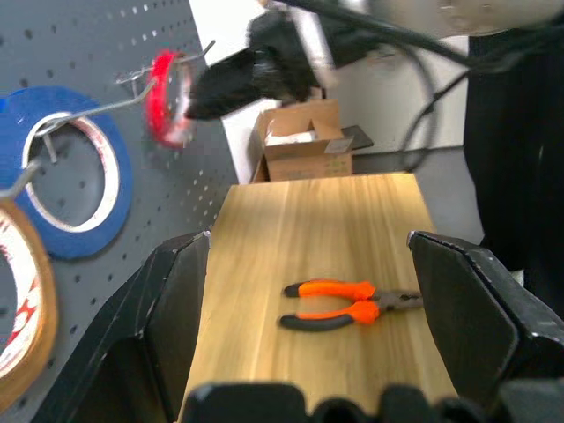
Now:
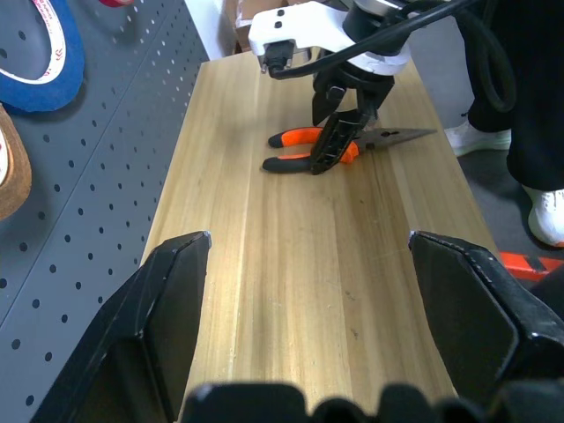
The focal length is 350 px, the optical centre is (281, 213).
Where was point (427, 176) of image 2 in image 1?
hidden
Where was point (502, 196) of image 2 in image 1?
hidden
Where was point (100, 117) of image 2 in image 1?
[131, 250]
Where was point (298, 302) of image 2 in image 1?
out of view
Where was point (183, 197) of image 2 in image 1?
hidden
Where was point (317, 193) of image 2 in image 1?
[331, 353]
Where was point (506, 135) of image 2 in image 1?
[516, 273]
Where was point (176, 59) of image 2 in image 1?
[209, 185]
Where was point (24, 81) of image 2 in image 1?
[72, 230]
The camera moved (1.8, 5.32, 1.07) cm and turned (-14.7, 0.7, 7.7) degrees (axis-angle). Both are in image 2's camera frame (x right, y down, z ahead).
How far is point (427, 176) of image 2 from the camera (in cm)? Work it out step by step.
Same point in image 1: hidden, so can't triangulate
Depth by eye ≈ 29.6 cm
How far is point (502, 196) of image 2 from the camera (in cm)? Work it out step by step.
Same point in image 1: hidden, so can't triangulate
Depth by eye ≈ 100.3 cm
